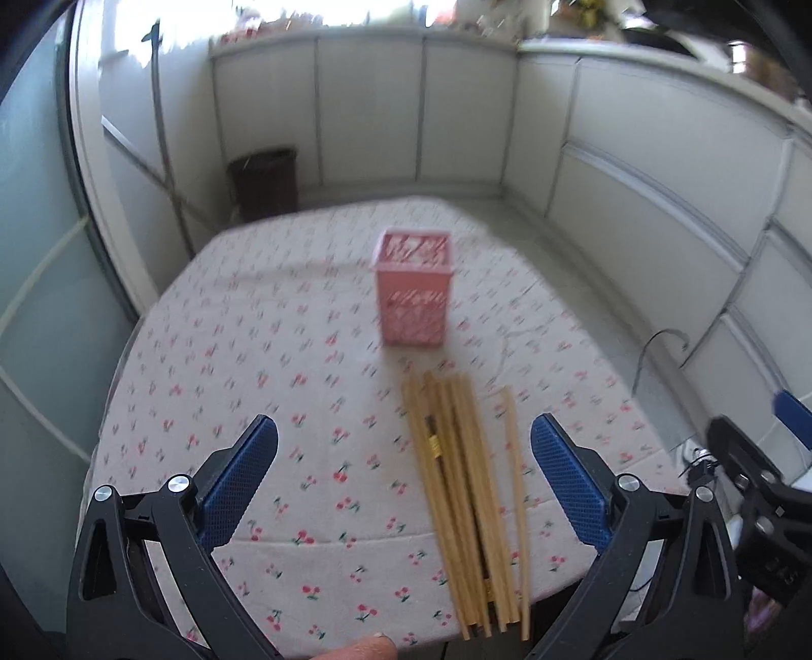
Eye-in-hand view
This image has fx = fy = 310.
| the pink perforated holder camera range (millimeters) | 321 |
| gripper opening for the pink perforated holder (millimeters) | 67 |
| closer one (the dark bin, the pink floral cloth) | pink floral cloth |
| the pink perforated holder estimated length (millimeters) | 119 |
